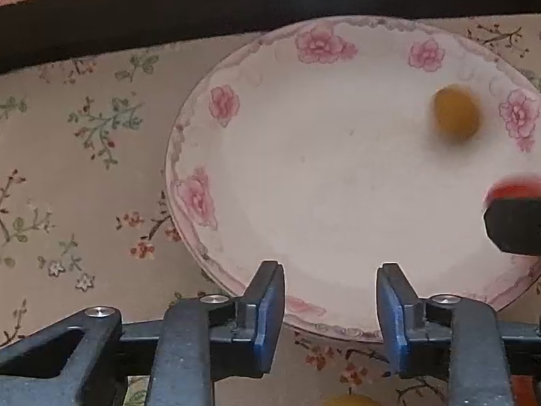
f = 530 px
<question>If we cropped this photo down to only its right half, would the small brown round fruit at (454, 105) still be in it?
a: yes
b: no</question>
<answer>a: yes</answer>
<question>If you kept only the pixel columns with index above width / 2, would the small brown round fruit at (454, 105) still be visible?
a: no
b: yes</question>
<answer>b: yes</answer>
